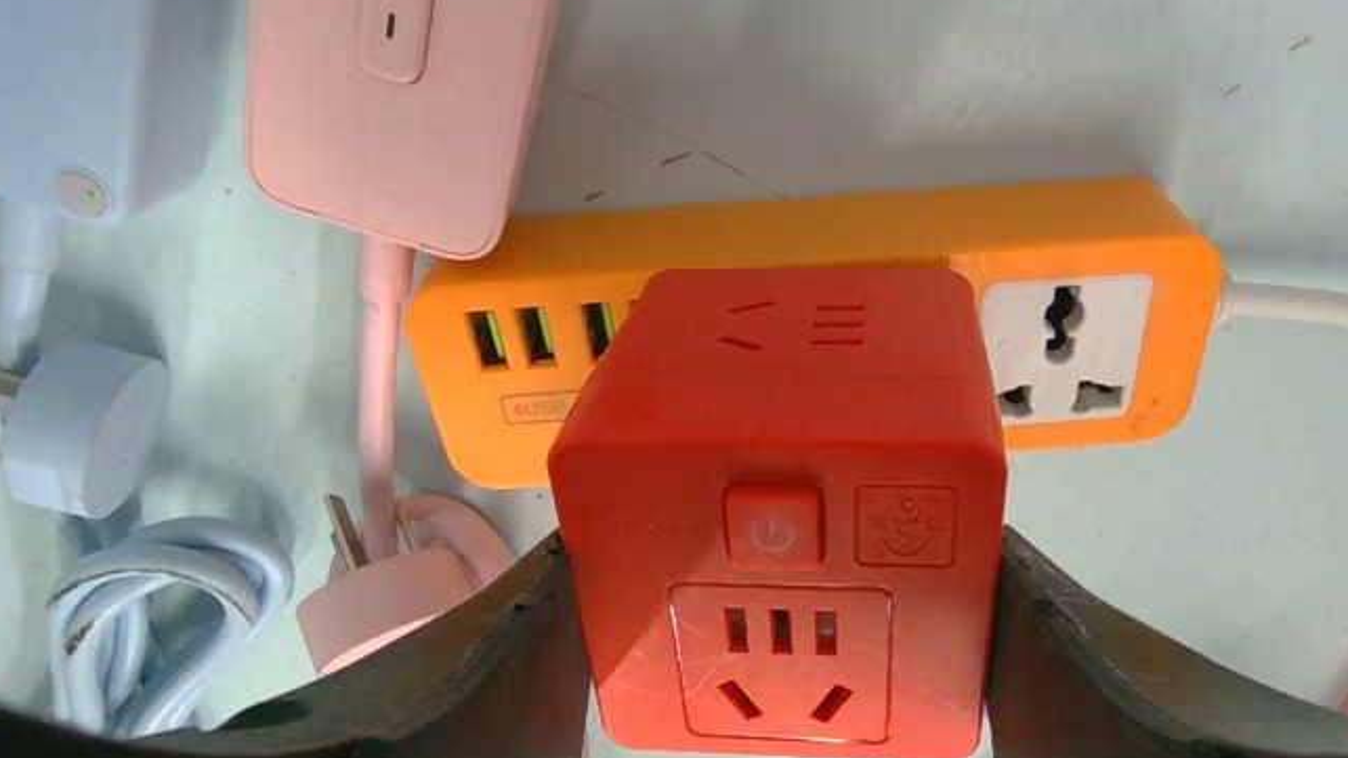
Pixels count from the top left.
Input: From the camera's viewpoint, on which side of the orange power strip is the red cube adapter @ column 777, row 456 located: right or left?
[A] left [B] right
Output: B
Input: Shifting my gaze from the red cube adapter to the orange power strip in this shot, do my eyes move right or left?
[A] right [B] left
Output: B
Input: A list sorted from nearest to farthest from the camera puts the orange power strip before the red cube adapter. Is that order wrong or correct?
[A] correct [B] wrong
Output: B
